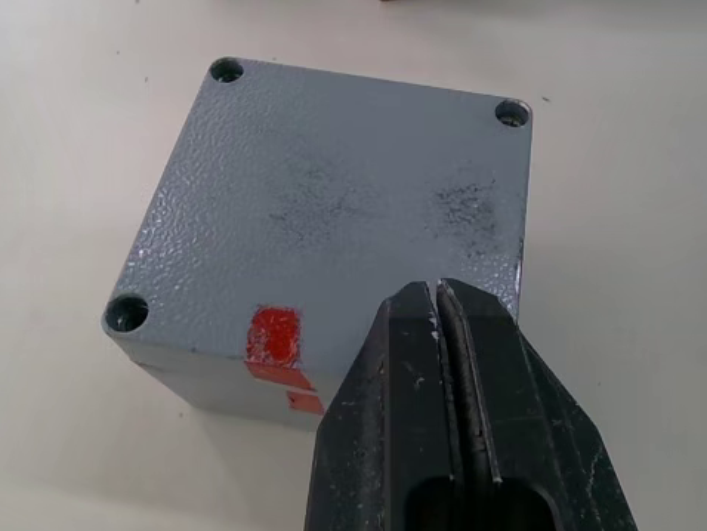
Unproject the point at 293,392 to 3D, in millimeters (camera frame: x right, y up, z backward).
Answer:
(-12, -25, -116)

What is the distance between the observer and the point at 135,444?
0.15 meters

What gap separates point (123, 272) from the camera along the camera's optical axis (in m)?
0.11

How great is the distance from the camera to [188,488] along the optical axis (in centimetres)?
14.5

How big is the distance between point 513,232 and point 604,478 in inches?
2.38

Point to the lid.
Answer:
(335, 225)

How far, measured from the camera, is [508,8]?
0.23 meters

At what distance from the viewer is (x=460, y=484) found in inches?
2.31

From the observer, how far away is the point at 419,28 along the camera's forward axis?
222 millimetres

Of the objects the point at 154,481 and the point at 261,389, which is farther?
the point at 154,481

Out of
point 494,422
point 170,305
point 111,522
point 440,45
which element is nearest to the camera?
point 494,422

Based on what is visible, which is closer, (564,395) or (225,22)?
(564,395)

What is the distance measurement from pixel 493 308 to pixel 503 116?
57mm

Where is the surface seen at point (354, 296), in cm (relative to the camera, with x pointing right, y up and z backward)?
(0.0, -0.6, -10.7)

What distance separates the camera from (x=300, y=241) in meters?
0.11

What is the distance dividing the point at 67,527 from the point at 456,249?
0.11 metres

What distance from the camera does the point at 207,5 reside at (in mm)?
230

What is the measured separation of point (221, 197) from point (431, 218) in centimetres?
4.2
